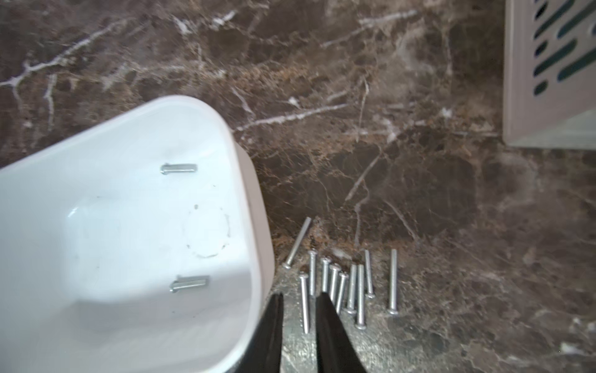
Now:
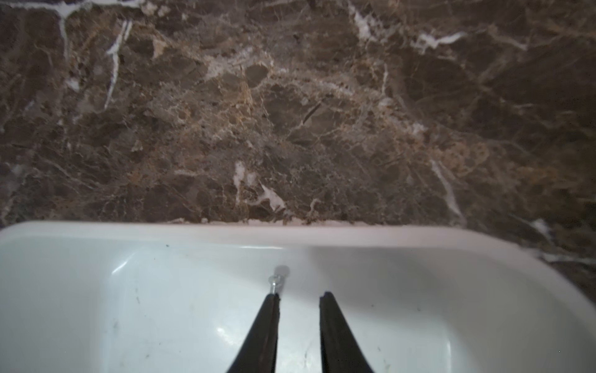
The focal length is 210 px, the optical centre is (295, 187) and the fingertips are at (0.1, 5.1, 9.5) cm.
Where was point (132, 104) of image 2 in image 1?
[64, 122]
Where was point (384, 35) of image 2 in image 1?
[196, 28]
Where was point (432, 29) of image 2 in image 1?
[218, 14]
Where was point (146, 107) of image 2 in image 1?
[73, 121]
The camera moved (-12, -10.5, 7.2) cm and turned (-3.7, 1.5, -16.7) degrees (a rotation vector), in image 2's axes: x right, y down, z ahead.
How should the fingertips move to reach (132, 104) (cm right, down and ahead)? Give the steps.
Same point in image 1: (64, 122)
Lens distortion: small
Without the rotation = (64, 122) rotated by (3.7, -1.5, 16.7) degrees = (76, 36)
Disparity in y = 36 − 104 = -68 px
Pixels from centre = 36 − 187 = -151 px
Depth = (focal length × move down − pixels from centre × move ahead) ÷ disparity = (210 × (-10.5) − (-151) × 7.2) ÷ (-68) = (-2205 − (-1087.2)) ÷ (-68) = -1117.8 ÷ (-68) = 16.4 cm
Right of the camera ≈ -12.8 cm
Down from the camera ≈ -6.0 cm
Offset = (right, down, depth) − fingertips = (-12.8, -6.0, 16.4) − (0.1, 5.1, 9.5) = (-12.9, -11.1, 6.9) cm
Between the fingers? no
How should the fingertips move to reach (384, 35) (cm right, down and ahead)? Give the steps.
Same point in image 1: (196, 28)
Lens distortion: small
Without the rotation = (196, 28) rotated by (3.7, -1.5, 16.7) degrees = (239, -21)
Disparity in x = 239 − 384 = -145 px
Pixels from centre = 239 − 295 = -56 px
Depth = (focal length × move right − pixels from centre × move ahead) ÷ disparity = (210 × (-12) − (-56) × 7.2) ÷ (-145) = (-2520 − (-403.2)) ÷ (-145) = -2116.8 ÷ (-145) = 14.6 cm
Right of the camera ≈ 6.2 cm
Down from the camera ≈ -9.8 cm
Offset = (right, down, depth) − fingertips = (6.2, -9.8, 14.6) − (0.1, 5.1, 9.5) = (6.1, -14.9, 5.1) cm
Between the fingers? no
